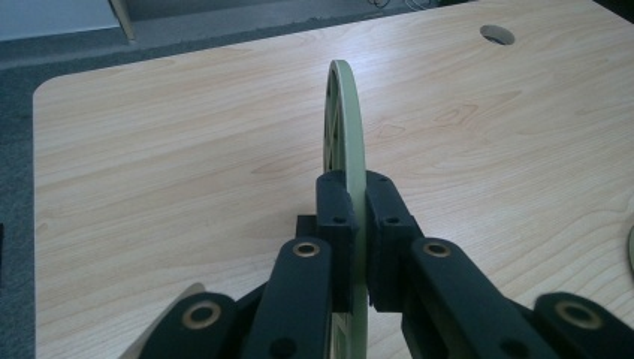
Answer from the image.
Which one is closer up, the plate near 346,126 or pixel 59,15? Reply in plain English.
The plate near 346,126 is nearer the lens.
How much distance separates the camera from pixel 23,123? Reply in plain English.
Roughly 40 in from the viewpoint.
For this image, is the camera closer to pixel 172,174 or not, when compared with pixel 597,50?
yep
Range to pixel 301,18? Reply in plain English.
Around 57 in.
What's the camera depth reading for pixel 346,231? Reply in plain English.
Roughly 3 in from the viewpoint.
